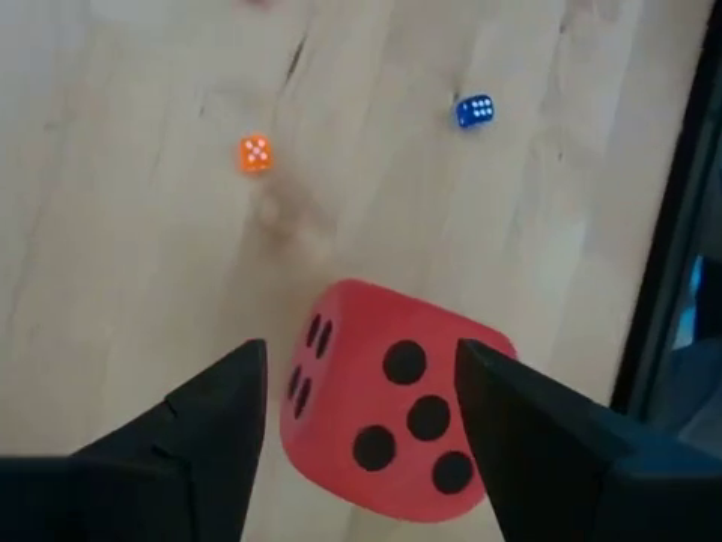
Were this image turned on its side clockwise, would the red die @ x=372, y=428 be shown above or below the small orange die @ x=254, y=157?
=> below
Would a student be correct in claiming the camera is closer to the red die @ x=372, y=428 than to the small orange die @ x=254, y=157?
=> yes
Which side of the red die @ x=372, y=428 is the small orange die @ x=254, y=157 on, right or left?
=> left
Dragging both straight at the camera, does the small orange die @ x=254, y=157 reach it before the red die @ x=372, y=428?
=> no
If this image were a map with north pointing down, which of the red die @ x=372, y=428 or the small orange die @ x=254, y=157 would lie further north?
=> the red die
